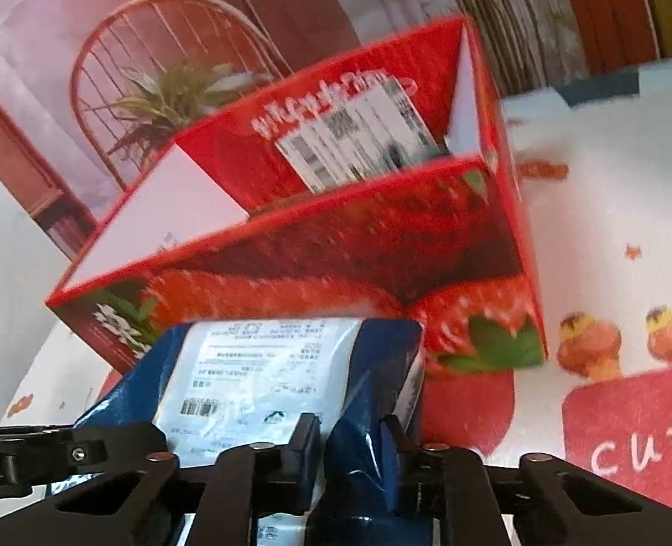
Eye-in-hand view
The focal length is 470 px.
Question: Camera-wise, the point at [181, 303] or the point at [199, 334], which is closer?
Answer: the point at [199, 334]

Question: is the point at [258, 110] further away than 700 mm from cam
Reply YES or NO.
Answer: NO

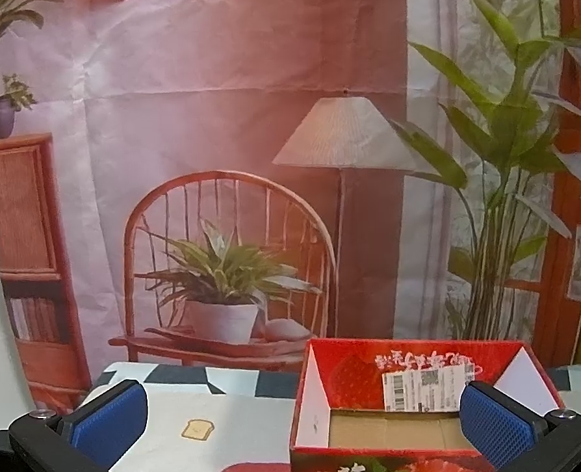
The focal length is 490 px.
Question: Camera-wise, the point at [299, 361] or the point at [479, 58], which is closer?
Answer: the point at [479, 58]

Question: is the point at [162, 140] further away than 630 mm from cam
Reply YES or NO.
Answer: YES

